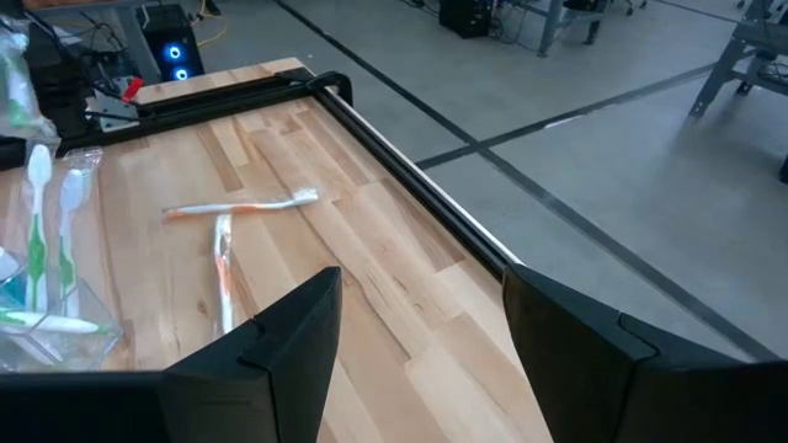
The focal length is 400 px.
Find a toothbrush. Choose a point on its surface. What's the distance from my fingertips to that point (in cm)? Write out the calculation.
Where the fingertips would meet: pixel (430, 287), depth ≈ 10.9 cm
Toothbrush: pixel (40, 166), depth ≈ 31.1 cm
Ahead = object depth − fingertip depth = 31.1 − 10.9 = 20.2 cm
Right of the fingertips ≈ -28.5 cm
Down from the fingertips ≈ -5.9 cm
Total distance = √(ahead² + right² + down²) = √(20.2² + (-28.5)² + (-5.9)²) = 35.4 cm
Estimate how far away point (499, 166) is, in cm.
201.0
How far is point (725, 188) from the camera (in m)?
1.93
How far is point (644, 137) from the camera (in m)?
2.25
